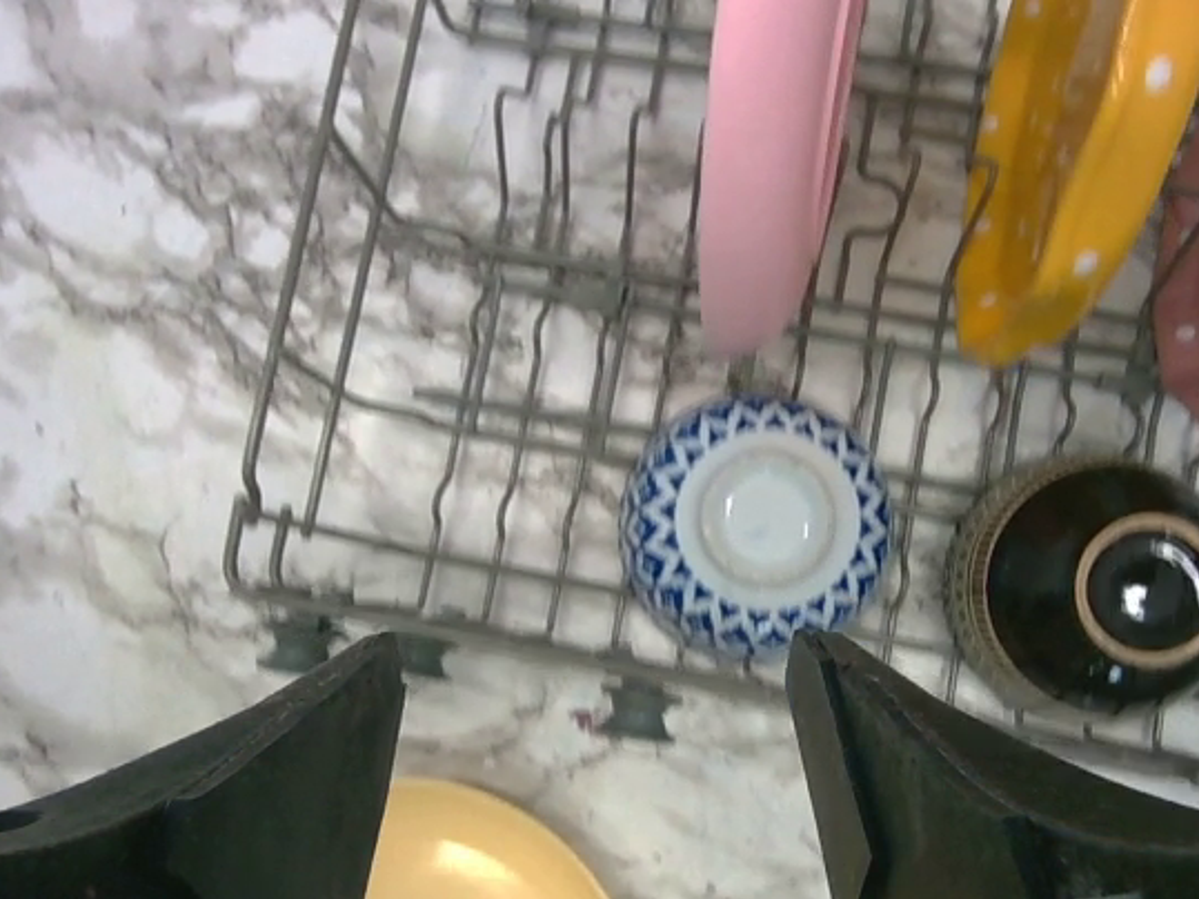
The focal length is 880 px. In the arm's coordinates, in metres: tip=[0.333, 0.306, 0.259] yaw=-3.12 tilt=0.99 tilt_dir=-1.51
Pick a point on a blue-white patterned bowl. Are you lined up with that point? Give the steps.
Blue-white patterned bowl: at (755, 517)
Spot straight below the gripper: (666, 649)
Offset right in the picture ≈ 0.037 m
Offset up in the picture ≈ 0.048 m
Picture right, in the arm's axes = (cos(yaw), sin(yaw)) = (cos(-3.12), sin(-3.12)) = (-1.000, -0.022)
Picture up, in the arm's axes = (-sin(yaw), cos(yaw)) = (0.022, -1.000)
Move = offset right × picture right + offset up × picture up = 0.037 × (-1.000, -0.022) + 0.048 × (0.022, -1.000) = (-0.036, -0.049) m
Target = tip + move = (0.333, 0.306) + (-0.036, -0.049) = (0.297, 0.257) m
Length of the move = √((-0.036)² + (-0.049)²) = 0.061 m
Lined up (within 0.02 m)? 0.061 ≥ 0.02, so no
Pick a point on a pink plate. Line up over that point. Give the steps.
Pink plate: at (786, 54)
Spot straight below the gripper: (666, 649)
Offset right in the picture ≈ 0.041 m
Offset up in the picture ≈ 0.150 m
Picture right, in the arm's axes = (cos(yaw), sin(yaw)) = (cos(-3.12), sin(-3.12)) = (-1.000, -0.022)
Picture up, in the arm's axes = (-sin(yaw), cos(yaw)) = (0.022, -1.000)
Move = offset right × picture right + offset up × picture up = 0.041 × (-1.000, -0.022) + 0.150 × (0.022, -1.000) = (-0.038, -0.151) m
Target = tip + move = (0.333, 0.306) + (-0.038, -0.151) = (0.295, 0.155) m
Length of the move = √((-0.038)² + (-0.151)²) = 0.156 m
Lined up to begin with (within 0.02 m)? 0.156 ≥ 0.02, so no
